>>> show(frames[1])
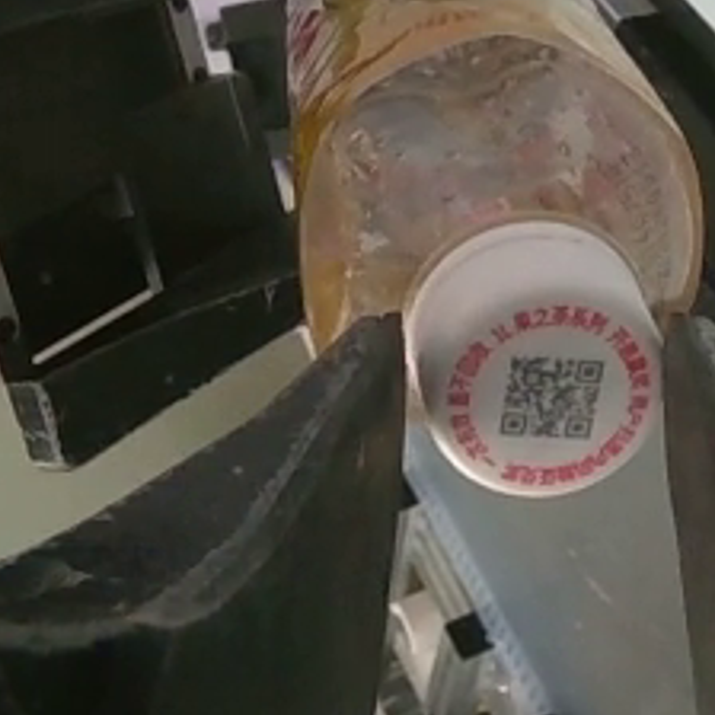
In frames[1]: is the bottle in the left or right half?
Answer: right
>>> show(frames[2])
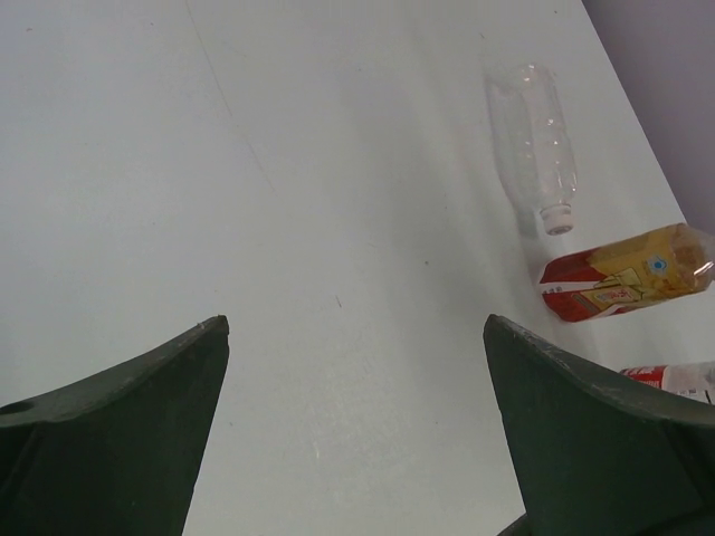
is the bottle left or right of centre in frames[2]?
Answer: right
